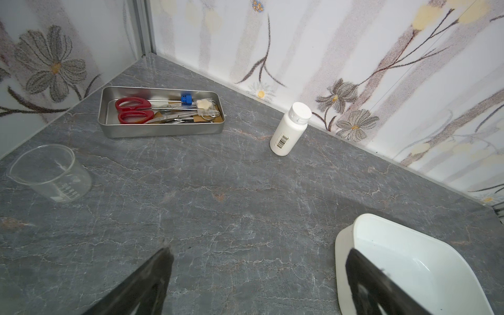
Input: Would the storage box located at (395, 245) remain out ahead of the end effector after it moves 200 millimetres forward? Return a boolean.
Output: False
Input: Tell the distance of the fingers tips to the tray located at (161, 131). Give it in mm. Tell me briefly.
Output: Estimated at 288 millimetres.
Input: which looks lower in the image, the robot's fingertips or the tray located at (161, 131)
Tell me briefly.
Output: In the image, the robot's fingertips appear lower than the tray located at (161, 131).
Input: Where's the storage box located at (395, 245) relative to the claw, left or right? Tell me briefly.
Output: Going by the photo, right.
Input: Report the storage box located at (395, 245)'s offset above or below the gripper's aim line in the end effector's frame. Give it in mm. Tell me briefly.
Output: Move 214 millimetres down.
